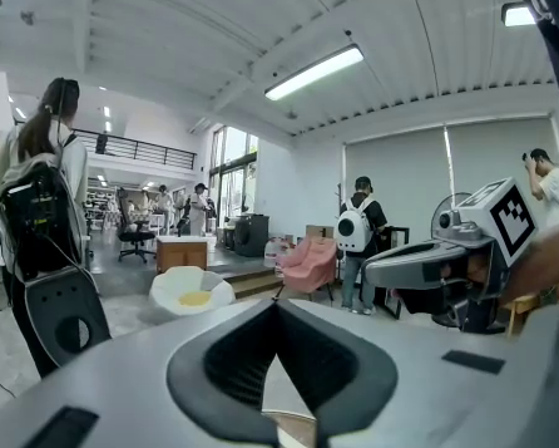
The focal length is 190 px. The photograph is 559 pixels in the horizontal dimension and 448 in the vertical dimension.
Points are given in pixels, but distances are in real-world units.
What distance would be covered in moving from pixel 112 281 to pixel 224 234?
2.916m

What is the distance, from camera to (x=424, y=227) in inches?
100.20

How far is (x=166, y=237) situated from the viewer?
89.70 inches

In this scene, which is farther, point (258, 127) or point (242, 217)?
point (242, 217)

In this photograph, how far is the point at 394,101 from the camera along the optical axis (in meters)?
2.359

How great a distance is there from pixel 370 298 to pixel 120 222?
3.754 meters

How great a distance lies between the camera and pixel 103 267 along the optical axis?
2.047 metres

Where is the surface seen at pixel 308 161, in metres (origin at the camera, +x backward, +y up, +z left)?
(-3.824, 1.319, -0.626)

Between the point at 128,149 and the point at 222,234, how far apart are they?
3938 mm

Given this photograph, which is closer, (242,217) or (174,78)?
(174,78)

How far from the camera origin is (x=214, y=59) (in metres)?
1.708

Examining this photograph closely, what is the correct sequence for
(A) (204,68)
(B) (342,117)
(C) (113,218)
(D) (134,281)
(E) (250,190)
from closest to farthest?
(A) (204,68) < (D) (134,281) < (B) (342,117) < (C) (113,218) < (E) (250,190)

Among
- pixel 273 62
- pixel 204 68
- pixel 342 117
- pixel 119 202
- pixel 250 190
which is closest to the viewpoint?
pixel 273 62

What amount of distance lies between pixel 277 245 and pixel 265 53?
2962 millimetres

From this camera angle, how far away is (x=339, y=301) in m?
2.533

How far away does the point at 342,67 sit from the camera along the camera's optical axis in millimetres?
1424

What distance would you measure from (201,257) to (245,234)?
1570 millimetres

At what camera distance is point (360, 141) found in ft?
10.449

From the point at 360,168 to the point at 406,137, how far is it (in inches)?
38.68

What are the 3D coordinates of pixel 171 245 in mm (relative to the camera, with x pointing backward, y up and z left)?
(-2127, -278, 1319)

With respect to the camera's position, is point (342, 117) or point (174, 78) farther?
point (342, 117)

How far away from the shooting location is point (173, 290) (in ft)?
6.196

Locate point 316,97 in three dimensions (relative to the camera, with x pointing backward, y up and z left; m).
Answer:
(-2.511, 1.935, -0.578)
